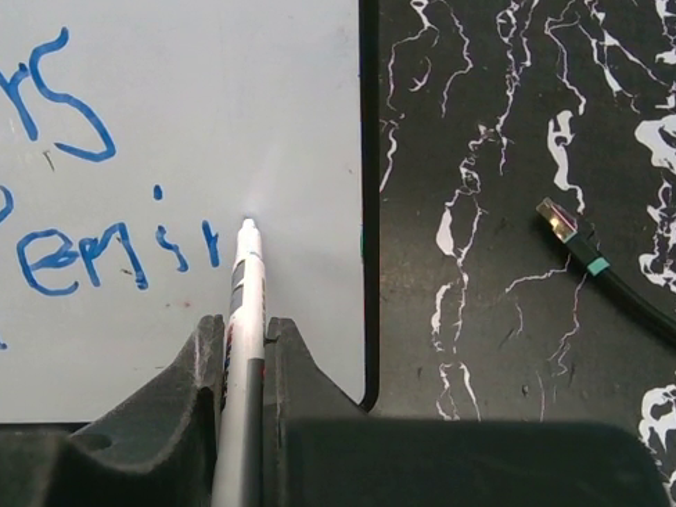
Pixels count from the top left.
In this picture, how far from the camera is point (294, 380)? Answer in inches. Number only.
3.8
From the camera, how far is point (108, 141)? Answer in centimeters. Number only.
19.3
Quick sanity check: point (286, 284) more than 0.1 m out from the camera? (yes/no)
yes
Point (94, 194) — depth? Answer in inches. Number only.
7.9
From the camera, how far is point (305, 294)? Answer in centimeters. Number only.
22.4
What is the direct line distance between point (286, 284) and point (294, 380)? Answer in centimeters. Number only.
12.5
